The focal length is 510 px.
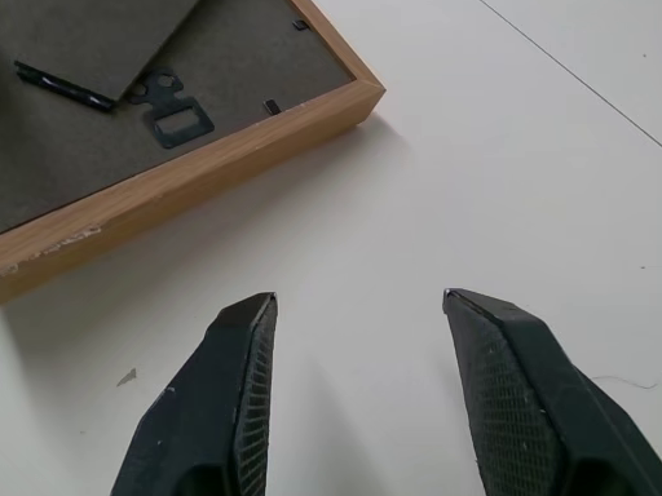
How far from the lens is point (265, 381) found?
0.082m

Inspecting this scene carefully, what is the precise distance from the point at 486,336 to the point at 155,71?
137 mm

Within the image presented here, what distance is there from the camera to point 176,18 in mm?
174

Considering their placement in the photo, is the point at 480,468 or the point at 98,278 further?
the point at 98,278

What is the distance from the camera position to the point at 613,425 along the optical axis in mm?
62

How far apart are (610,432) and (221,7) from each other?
18.6 centimetres

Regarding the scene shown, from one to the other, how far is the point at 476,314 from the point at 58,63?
14.2cm

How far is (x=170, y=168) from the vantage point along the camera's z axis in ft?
0.474

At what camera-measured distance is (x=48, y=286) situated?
0.474ft

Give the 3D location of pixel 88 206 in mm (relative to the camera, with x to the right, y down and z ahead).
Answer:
(-63, -11, 130)

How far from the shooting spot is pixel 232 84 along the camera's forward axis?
0.172 metres

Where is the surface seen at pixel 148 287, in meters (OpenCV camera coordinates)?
(-0.055, 0.012, 0.151)

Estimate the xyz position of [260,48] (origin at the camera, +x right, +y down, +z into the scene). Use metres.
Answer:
(-0.026, -0.072, 0.184)

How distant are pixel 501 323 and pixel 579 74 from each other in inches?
8.23

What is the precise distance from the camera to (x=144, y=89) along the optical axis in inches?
6.27

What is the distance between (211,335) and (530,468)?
0.156 feet

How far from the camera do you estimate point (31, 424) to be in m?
0.123

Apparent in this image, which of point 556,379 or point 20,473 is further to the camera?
point 20,473

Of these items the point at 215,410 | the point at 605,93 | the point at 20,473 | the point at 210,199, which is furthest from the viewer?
the point at 605,93

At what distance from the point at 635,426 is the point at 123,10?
0.181 m

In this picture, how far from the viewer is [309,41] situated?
0.631ft

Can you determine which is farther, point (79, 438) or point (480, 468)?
point (79, 438)

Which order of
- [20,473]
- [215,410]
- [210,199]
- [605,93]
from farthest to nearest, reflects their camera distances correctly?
[605,93] → [210,199] → [20,473] → [215,410]
